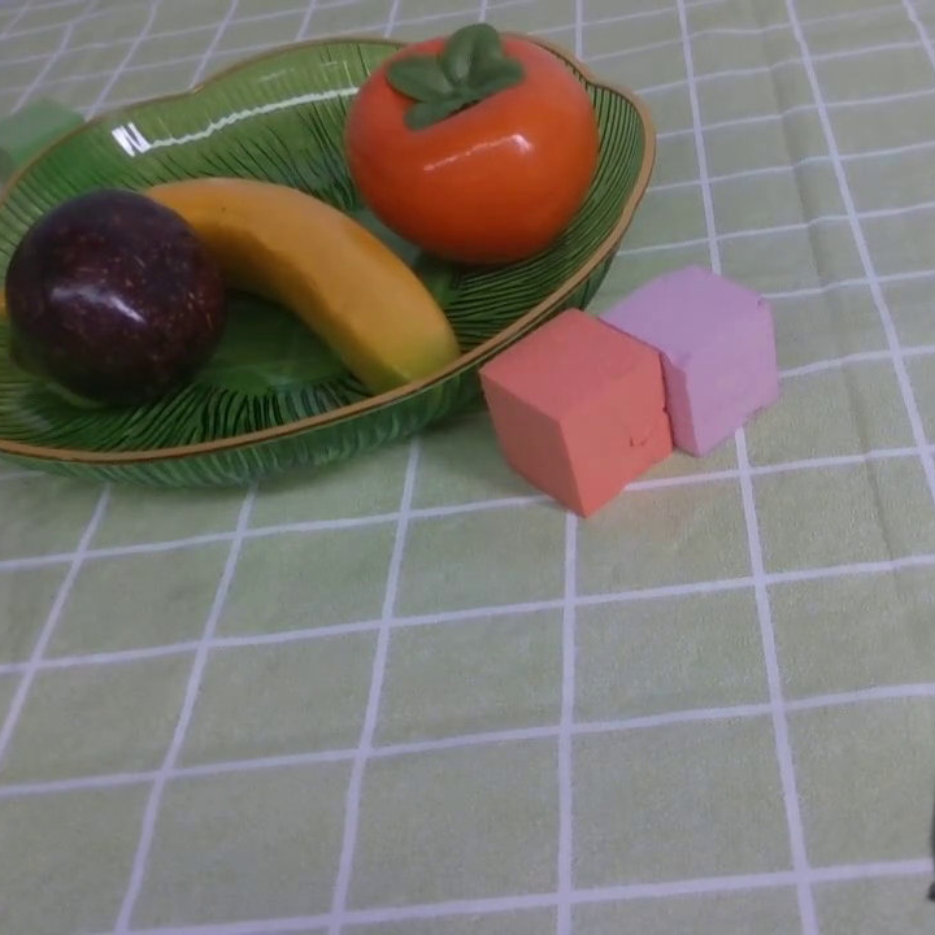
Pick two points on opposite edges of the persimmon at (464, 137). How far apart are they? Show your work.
Actual size ≈ 7.9 cm
Edges: (367, 79), (579, 206)
Size in pixels = √((579 - 367)² + (206 - 79)²) = 247 px
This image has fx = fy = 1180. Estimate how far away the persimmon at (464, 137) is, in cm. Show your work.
Distance from the camera = focal length · actual size / size in pixels = 1180 · 7.9 / 247 = 37.7 cm
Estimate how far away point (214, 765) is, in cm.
27.5
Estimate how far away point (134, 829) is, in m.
0.265
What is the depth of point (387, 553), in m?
0.316
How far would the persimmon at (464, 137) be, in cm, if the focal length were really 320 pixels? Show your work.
Distance from the camera = focal length · actual size / size in pixels = 320 · 7.9 / 247 = 10.2 cm
